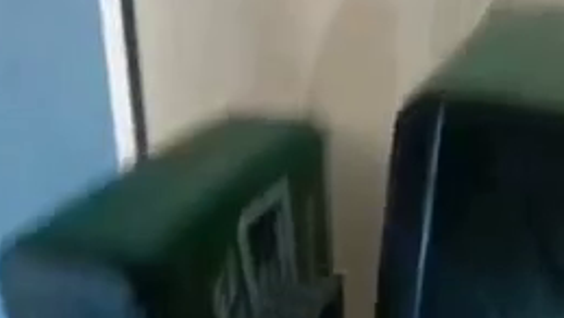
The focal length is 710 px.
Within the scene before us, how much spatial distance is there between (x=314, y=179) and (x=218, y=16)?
4.8 cm

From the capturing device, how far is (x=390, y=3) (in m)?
0.164

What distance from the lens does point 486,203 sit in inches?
3.37

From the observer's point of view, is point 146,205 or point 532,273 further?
point 146,205

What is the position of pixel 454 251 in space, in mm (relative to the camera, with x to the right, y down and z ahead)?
(22, 12, 89)

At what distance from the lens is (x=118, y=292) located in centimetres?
11.7

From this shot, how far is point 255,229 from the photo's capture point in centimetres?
14.7

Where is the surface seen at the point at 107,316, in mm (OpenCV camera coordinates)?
(-27, 25, 119)

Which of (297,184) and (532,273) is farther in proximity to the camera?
(297,184)

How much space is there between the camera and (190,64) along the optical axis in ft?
0.633

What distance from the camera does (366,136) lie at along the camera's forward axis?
0.583 ft

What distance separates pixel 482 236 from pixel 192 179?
0.072m

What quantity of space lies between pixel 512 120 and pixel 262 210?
77 mm

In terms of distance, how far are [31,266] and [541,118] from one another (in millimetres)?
84

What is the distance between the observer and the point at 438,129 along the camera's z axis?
8.5cm

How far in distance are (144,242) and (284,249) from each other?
46 mm

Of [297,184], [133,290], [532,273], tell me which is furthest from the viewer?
[297,184]

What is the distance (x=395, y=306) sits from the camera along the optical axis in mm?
95

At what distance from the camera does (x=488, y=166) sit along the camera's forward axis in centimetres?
8.4

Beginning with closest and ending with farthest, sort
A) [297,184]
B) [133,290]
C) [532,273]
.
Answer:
[532,273]
[133,290]
[297,184]

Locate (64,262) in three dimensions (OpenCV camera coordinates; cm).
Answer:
(-3.4, 1.7, 12.0)
